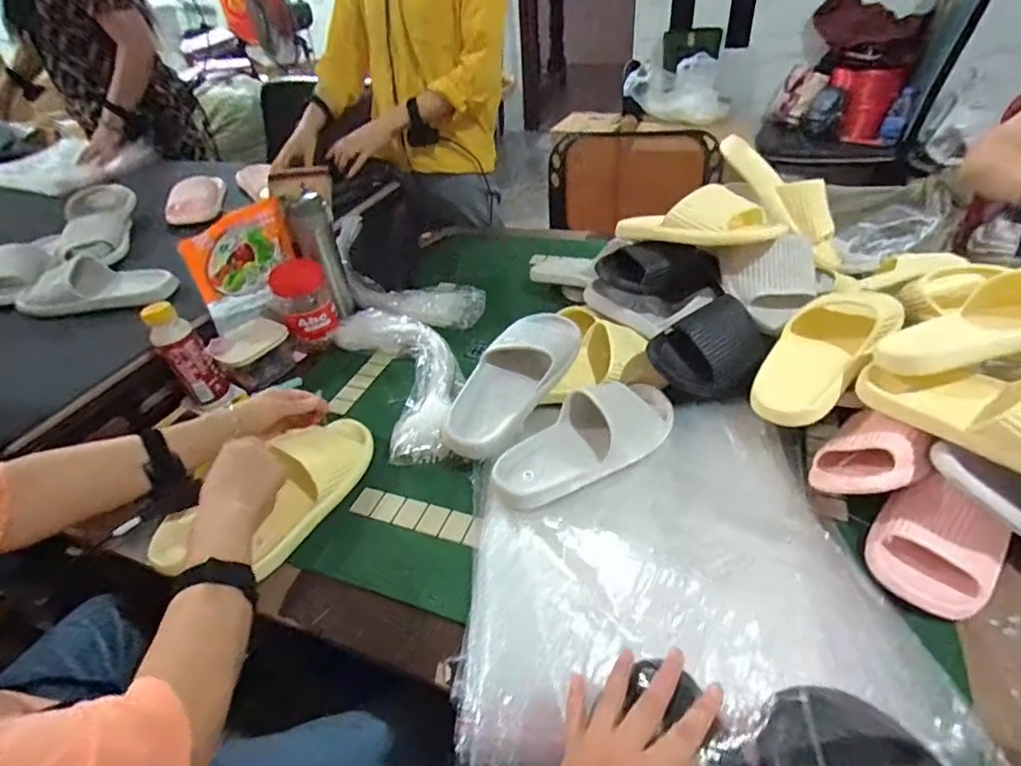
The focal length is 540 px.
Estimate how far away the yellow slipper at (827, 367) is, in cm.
64.4
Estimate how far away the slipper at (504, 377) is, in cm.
73.7
